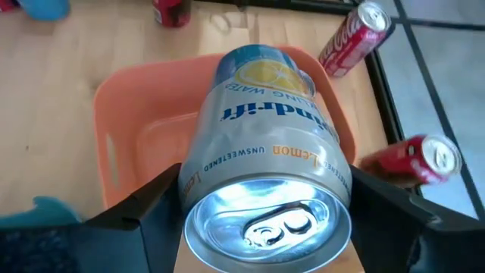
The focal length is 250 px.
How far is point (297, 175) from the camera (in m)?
0.070
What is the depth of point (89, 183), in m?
0.334
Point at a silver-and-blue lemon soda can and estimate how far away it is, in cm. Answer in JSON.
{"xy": [264, 182], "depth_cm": 7.0}
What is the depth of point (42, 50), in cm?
38.8
